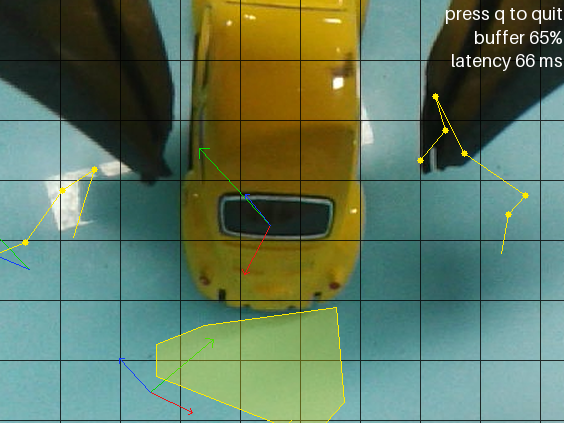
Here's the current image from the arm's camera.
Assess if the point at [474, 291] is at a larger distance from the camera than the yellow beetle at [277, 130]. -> yep
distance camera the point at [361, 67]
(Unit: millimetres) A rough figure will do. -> 184
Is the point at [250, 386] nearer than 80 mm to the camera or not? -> nope
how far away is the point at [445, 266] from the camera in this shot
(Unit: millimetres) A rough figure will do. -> 173
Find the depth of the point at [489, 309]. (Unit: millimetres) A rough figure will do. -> 172
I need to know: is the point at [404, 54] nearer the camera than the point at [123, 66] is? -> nope
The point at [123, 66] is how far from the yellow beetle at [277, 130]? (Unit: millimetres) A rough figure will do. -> 40
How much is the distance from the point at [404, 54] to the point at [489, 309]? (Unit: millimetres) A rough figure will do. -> 79
